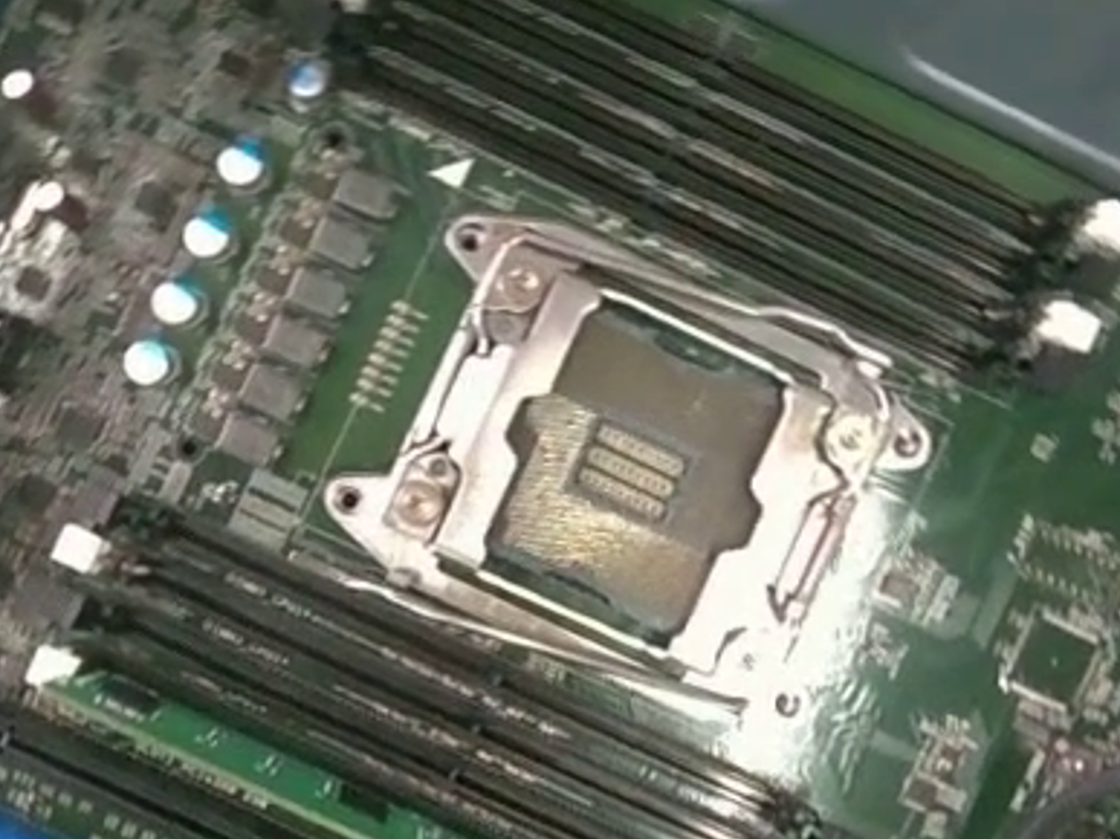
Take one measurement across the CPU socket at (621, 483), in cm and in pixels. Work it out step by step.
Physical size ≈ 7.6 cm
Opposite edges: (557, 656), (695, 284)
Apparent size = √((695 − 557)² + (656 − 284)²) = 397 px
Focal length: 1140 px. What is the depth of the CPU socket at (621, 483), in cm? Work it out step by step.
Distance = focal length × physical size / apparent size = 1140 × 7.6 / 397 = 21.8 cm
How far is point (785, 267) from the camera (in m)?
0.220
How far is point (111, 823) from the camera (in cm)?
22.2
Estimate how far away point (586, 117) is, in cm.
21.9
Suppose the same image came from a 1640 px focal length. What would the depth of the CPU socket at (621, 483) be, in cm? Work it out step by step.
Distance = focal length × physical size / apparent size = 1640 × 7.6 / 397 = 31.4 cm
